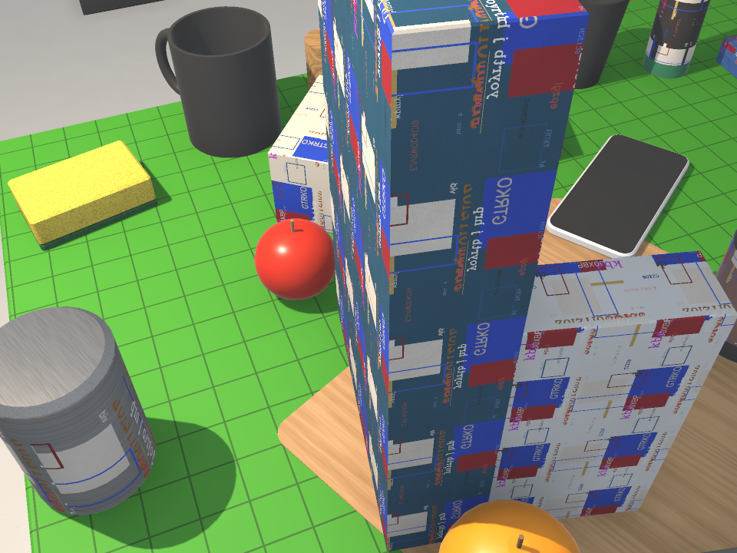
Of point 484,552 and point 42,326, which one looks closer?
point 484,552

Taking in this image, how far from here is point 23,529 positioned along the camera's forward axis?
43.13 inches

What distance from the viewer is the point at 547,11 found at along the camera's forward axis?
0.21 metres

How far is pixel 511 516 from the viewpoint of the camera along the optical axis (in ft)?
1.24

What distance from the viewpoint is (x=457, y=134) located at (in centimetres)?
23.1

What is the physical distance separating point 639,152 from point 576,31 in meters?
0.50

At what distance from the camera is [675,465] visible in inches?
18.51

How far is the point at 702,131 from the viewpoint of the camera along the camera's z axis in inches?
28.03

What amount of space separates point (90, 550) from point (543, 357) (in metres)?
0.29

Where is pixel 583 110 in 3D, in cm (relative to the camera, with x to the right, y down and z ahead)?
(20.9, -16.2, 73.9)

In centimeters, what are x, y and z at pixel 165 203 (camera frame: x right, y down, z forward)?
(-17.4, -6.3, 65.1)

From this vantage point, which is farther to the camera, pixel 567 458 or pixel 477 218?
pixel 567 458

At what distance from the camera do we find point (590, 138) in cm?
70.7

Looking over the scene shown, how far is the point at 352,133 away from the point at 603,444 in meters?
0.20

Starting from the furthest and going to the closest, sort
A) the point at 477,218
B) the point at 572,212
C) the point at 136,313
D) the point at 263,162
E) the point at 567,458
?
the point at 263,162 → the point at 572,212 → the point at 136,313 → the point at 567,458 → the point at 477,218

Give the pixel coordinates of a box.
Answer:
[440, 227]

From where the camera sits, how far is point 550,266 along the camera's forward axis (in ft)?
1.13

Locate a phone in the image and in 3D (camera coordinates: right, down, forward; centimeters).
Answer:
(618,197), at (20.9, -6.6, 63.5)

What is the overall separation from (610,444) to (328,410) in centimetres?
18.8
